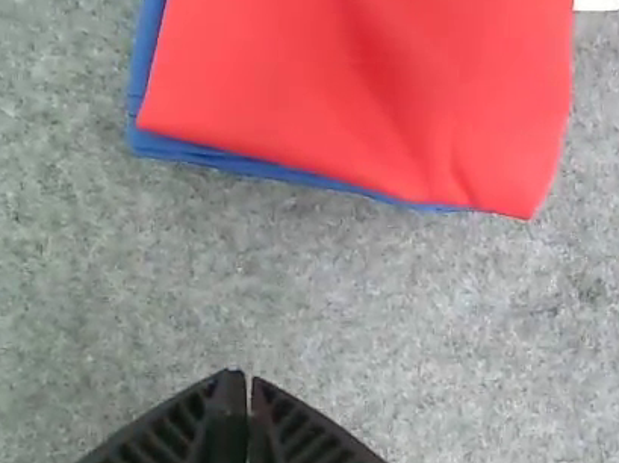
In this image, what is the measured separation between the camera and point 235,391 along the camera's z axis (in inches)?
5.05

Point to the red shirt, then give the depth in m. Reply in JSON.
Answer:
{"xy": [370, 40], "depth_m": 0.231}

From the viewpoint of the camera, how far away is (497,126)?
0.234 m

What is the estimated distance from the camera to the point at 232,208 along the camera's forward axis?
0.867ft

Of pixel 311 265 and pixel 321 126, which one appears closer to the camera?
pixel 321 126

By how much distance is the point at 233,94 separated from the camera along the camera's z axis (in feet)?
0.738

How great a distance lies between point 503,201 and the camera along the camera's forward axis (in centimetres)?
24.0

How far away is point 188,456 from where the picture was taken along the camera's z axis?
10.6 centimetres

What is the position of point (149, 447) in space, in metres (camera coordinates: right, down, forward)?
(-0.026, 0.034, 0.106)

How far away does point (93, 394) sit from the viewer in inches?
10.10

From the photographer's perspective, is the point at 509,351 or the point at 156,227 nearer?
the point at 156,227

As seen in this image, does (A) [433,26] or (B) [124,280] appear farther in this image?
(B) [124,280]

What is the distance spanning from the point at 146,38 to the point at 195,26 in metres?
0.019

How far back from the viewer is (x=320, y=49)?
0.751ft

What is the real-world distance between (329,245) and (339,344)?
41mm

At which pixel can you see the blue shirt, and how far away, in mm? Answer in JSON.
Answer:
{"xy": [147, 35], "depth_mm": 229}

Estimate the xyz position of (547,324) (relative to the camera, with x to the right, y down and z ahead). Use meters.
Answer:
(0.103, 0.041, 0.297)

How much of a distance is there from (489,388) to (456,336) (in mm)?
28

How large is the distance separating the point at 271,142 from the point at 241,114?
0.53 inches
